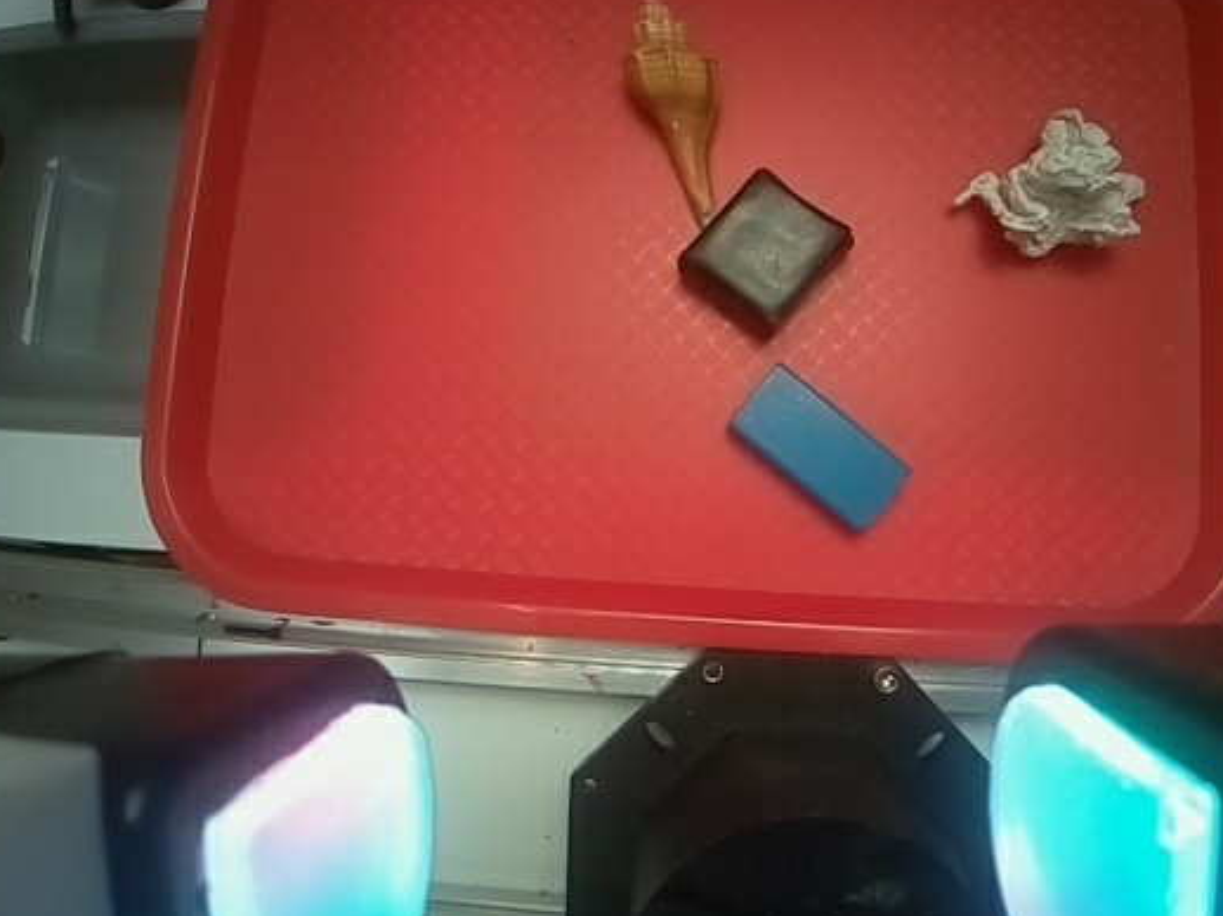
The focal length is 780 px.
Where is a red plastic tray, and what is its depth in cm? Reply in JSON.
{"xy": [442, 449], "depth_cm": 29.7}
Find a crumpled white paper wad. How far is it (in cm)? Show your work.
Location: (1058, 187)
Edges: (1010, 243), (1120, 154)
Size in the image = √((1120 - 1010)² + (243 - 154)²) = 141 px
True size ≈ 5.2 cm
Distance = focal length × true size / size in the image = 780 × 5.2 / 141 = 28.8 cm
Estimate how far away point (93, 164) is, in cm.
31.8
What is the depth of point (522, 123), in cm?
30.7
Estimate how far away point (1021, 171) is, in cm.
29.1
